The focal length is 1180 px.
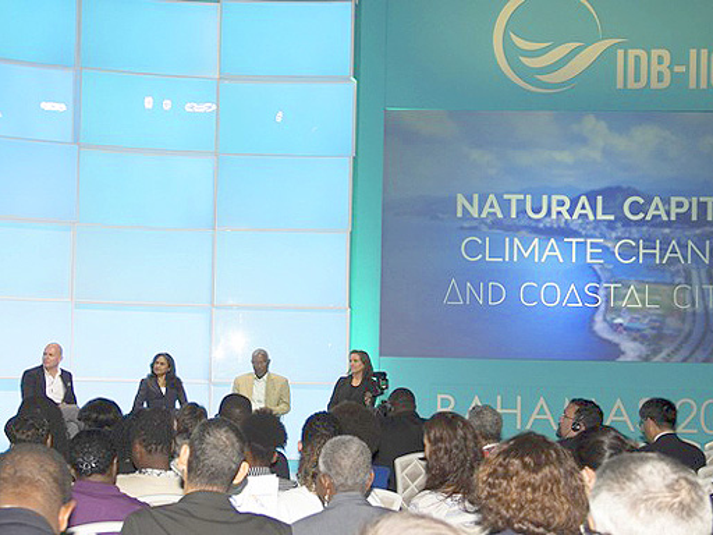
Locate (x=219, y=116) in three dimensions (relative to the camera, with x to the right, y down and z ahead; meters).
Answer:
(-1.29, -1.42, 11.07)

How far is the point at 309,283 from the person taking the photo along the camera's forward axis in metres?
11.2

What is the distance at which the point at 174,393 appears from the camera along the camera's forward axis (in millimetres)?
9685

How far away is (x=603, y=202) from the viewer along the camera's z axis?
11.4 meters

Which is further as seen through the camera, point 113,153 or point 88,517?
point 113,153

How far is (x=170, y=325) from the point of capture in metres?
11.0

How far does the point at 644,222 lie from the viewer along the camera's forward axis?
11384 millimetres

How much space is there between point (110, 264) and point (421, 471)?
5.54m

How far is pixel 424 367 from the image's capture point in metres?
11.2

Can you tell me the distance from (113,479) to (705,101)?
343 inches

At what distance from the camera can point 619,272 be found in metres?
11.4

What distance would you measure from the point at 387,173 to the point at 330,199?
0.62m

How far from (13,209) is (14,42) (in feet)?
4.90

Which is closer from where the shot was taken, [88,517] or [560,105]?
[88,517]

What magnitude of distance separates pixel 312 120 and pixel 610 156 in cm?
289

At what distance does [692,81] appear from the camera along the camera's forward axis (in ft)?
37.6

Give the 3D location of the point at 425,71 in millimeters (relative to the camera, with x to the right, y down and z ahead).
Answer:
(664, -1886, 11395)

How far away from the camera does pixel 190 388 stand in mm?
10957

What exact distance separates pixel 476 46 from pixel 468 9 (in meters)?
0.38

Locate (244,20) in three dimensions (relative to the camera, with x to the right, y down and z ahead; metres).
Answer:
(-1.06, -2.33, 11.11)

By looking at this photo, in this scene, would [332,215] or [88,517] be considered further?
[332,215]
